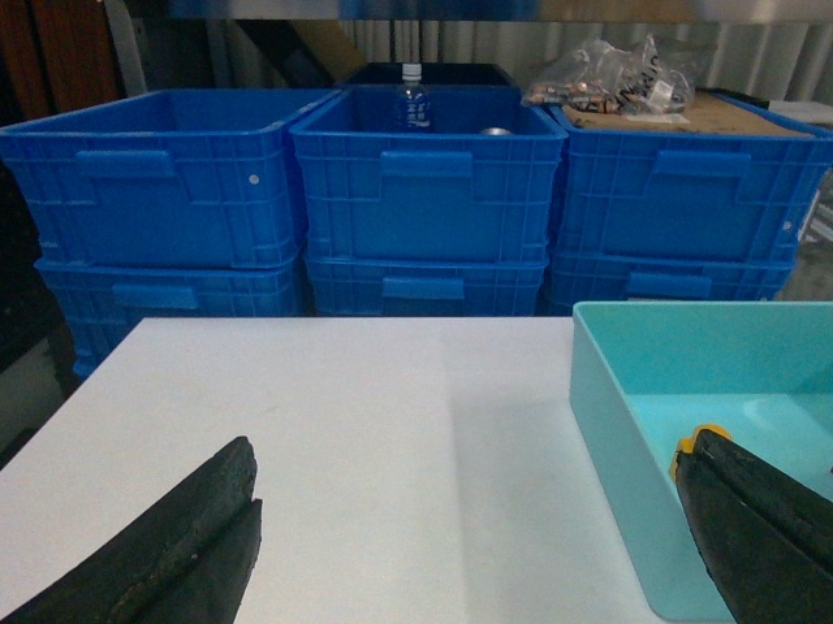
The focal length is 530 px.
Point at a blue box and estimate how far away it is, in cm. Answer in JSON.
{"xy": [348, 286], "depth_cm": 68.1}
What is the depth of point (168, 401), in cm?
50.2
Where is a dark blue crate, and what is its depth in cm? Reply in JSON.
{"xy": [106, 302], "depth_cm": 65.0}
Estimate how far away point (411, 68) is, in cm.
84.7
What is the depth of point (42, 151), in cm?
55.7
